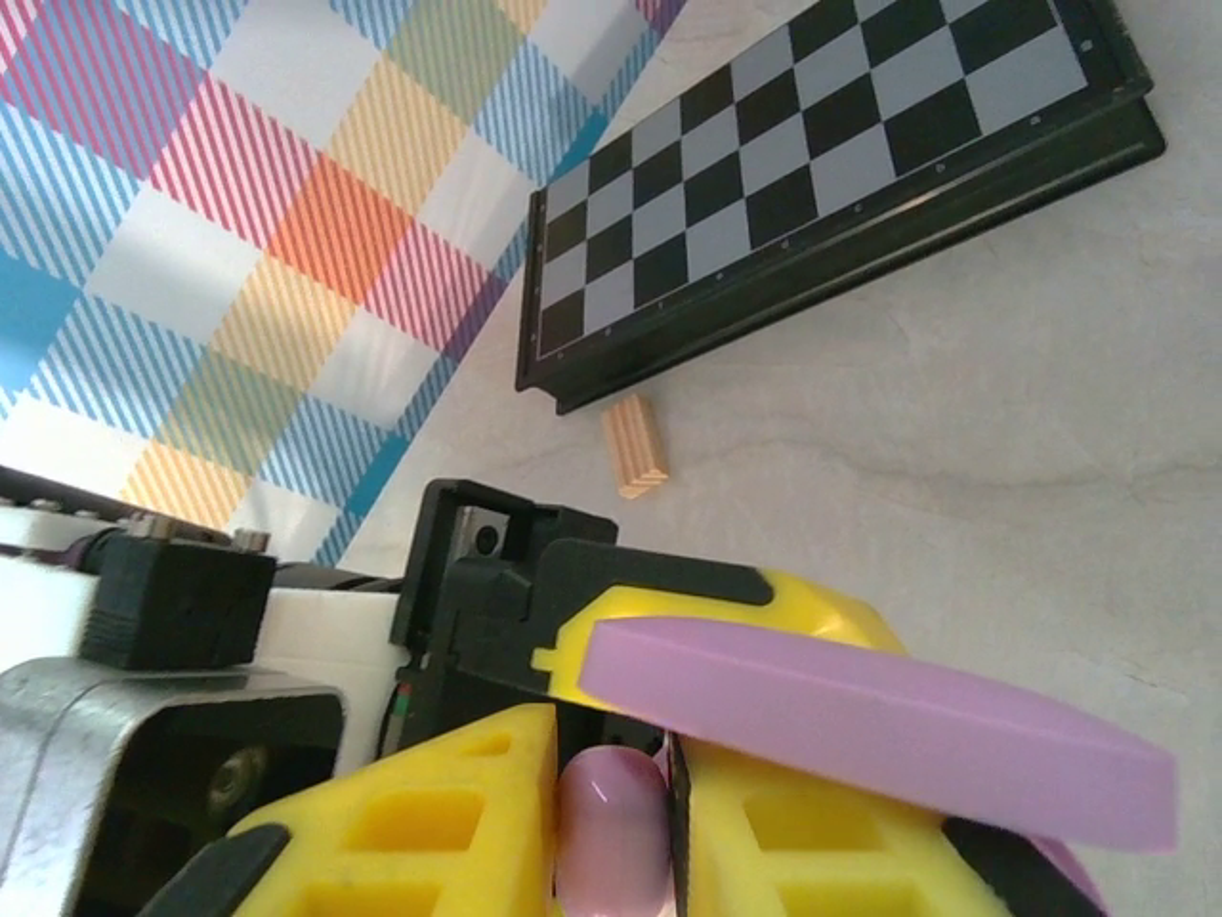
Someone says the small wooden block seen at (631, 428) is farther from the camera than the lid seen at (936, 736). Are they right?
Yes

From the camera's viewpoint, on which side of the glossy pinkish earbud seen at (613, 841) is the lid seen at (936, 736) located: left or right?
Right

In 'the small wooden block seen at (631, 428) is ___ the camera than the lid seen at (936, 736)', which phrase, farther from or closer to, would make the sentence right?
Farther from

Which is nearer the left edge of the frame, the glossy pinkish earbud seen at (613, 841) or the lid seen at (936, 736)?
The glossy pinkish earbud

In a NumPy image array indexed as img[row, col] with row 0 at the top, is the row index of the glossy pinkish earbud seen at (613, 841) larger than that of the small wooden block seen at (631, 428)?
Yes

